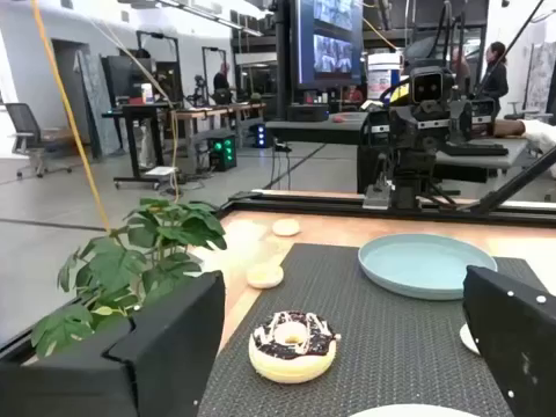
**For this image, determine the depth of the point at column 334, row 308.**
About 0.44 meters.

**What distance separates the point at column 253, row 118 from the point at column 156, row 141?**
About 1.46 meters.

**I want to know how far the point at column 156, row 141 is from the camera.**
About 4.32 meters.

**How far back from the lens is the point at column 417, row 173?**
About 0.71 meters.

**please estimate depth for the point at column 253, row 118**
About 5.25 meters.

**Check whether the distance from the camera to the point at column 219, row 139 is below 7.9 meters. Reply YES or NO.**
YES.

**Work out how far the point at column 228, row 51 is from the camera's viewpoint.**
About 5.21 meters.

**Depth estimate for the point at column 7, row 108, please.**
About 5.03 meters.

